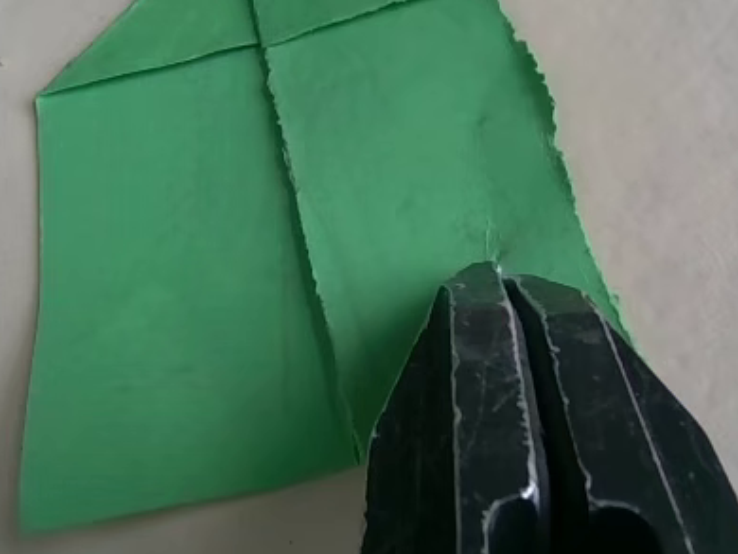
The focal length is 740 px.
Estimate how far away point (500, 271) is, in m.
0.108
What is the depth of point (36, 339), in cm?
11.4
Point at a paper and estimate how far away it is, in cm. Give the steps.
Location: (307, 131)
Edges: (41, 305), (508, 25)
Span in the image = √((508 - 41)² + (305 - 25)²) = 545 px
Actual span ≈ 8.9 cm
Distance from the camera = focal length · actual span / span in the image = 740 · 8.9 / 545 = 12.1 cm
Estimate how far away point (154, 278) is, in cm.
11.5
